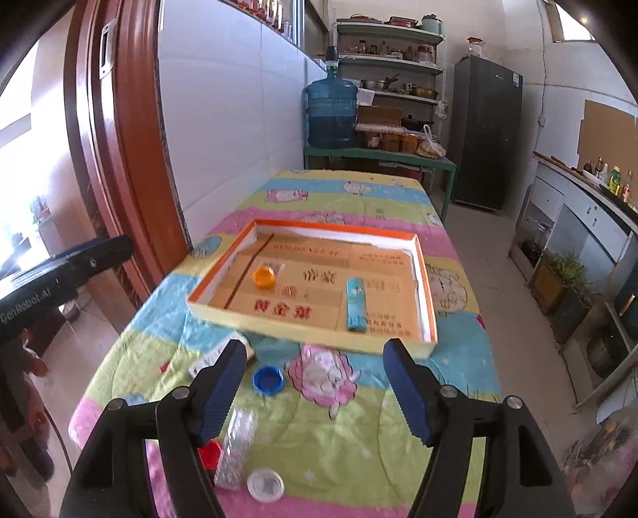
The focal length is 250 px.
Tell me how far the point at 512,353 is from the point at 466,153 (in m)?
1.73

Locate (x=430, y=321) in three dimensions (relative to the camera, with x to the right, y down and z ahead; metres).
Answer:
(0.133, 0.050, 0.259)

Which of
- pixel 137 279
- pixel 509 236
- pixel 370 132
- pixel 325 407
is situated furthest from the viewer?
pixel 509 236

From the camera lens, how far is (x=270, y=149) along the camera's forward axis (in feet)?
2.43

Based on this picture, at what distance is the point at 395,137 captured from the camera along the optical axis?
1091mm

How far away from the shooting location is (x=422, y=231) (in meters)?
0.47

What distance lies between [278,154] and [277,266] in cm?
64.7

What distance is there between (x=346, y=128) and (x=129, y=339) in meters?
1.28

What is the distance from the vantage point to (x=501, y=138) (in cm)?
143.6

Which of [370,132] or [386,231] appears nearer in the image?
[386,231]

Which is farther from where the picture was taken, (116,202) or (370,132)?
(370,132)

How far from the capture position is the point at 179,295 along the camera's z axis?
0.33 metres

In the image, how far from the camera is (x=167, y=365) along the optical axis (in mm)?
240

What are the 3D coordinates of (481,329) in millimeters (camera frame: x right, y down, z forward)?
(226, 69, 275)

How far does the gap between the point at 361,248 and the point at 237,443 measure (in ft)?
1.14

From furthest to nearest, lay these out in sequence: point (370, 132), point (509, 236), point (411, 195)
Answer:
point (509, 236), point (370, 132), point (411, 195)

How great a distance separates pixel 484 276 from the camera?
117.4cm

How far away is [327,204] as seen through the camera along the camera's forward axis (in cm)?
57.0

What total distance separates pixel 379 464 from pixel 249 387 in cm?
14.8

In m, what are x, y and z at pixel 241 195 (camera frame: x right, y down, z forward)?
(-0.198, -0.223, 0.605)

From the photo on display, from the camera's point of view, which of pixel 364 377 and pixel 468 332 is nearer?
pixel 364 377

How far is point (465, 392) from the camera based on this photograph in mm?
210

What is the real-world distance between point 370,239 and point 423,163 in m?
0.95
